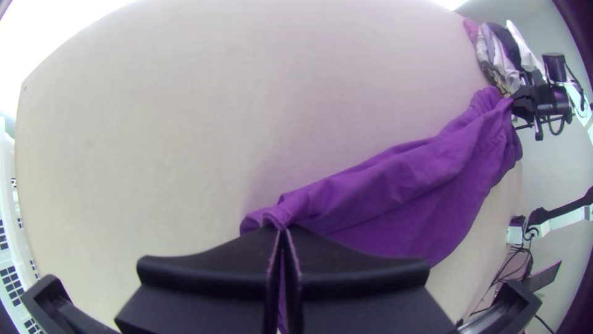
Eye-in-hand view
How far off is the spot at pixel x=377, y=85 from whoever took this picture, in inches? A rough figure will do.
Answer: 9 inches
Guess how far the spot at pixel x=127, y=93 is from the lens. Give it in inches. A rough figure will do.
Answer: 6 inches
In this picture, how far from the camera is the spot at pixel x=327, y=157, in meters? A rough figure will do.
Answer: 0.20 meters
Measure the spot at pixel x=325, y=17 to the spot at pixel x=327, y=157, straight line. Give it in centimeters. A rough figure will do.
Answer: 18 centimeters
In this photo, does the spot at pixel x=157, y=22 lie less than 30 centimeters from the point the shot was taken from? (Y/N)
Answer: Y
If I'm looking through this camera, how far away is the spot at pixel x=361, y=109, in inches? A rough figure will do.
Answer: 8 inches
